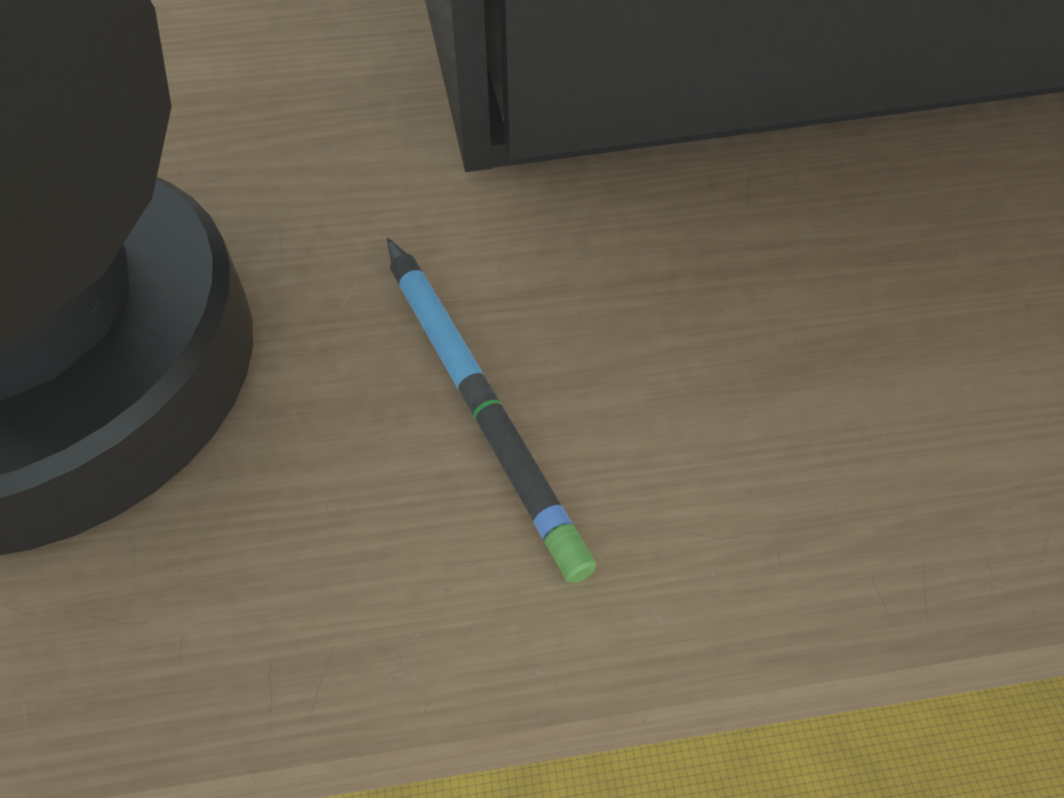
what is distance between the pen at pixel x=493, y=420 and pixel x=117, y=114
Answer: 12.7 centimetres or so.
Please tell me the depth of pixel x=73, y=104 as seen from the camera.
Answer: Looks like 18.6 centimetres.
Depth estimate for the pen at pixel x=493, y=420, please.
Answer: Estimated at 26.0 centimetres.
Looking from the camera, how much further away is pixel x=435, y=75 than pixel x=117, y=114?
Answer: Estimated 17.9 centimetres.
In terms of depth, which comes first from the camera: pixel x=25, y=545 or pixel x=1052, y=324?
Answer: Pixel x=25, y=545, I think.
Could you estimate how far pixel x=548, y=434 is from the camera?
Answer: Around 26.8 centimetres.
